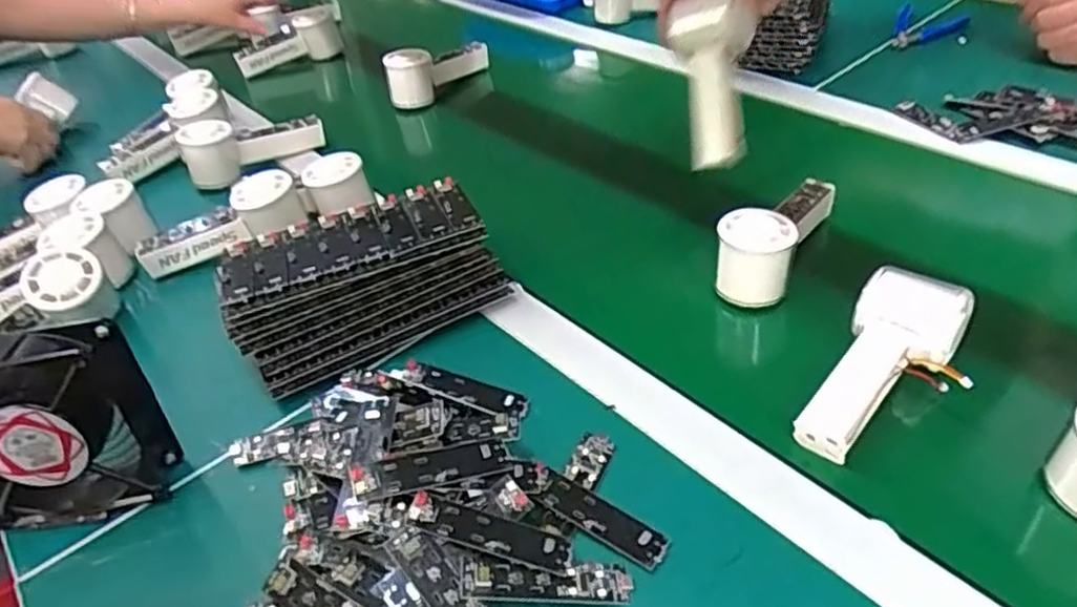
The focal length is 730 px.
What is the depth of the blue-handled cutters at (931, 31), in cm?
90.4
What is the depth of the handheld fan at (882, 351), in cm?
47.3
